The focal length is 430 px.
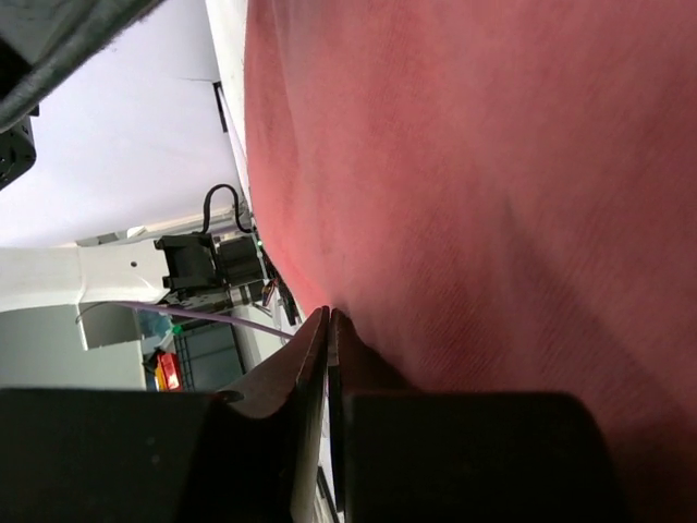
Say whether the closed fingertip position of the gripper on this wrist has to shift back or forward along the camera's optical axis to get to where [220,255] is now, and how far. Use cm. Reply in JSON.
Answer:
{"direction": "forward", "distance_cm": 38.9}

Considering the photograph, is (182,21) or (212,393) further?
(182,21)

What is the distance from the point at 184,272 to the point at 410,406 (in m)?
0.507

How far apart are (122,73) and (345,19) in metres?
0.673

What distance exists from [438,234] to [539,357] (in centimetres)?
2.9

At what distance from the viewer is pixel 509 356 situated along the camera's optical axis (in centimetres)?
7.5

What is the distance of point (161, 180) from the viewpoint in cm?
80.8

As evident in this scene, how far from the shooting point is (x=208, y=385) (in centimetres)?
227.9

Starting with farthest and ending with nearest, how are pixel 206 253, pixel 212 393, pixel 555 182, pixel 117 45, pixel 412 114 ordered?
1. pixel 117 45
2. pixel 206 253
3. pixel 412 114
4. pixel 555 182
5. pixel 212 393

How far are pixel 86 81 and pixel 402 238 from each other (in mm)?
710

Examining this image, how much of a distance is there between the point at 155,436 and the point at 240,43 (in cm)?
37.6

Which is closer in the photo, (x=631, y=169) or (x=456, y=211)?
(x=631, y=169)

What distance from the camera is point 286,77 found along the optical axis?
0.130 m

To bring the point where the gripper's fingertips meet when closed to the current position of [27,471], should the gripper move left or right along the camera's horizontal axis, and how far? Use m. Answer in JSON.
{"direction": "left", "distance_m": 0.017}

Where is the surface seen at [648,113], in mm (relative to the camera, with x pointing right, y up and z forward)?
(34, 17, 47)

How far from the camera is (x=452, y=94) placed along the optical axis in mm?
75

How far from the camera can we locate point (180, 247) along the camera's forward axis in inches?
20.04

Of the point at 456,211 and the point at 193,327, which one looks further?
the point at 193,327

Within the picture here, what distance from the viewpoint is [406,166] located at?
8.8 cm

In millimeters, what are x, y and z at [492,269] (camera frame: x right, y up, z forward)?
(25, 0, 75)

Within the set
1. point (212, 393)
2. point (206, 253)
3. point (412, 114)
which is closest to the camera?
point (212, 393)

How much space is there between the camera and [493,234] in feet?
0.243

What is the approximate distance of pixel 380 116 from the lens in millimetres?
91

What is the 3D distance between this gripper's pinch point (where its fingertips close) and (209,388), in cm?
233.4

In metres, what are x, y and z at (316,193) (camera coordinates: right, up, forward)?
(-0.010, 0.022, 0.128)

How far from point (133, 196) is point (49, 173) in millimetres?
138

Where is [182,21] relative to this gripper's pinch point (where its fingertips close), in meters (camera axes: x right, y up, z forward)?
(-0.230, 0.366, 0.449)
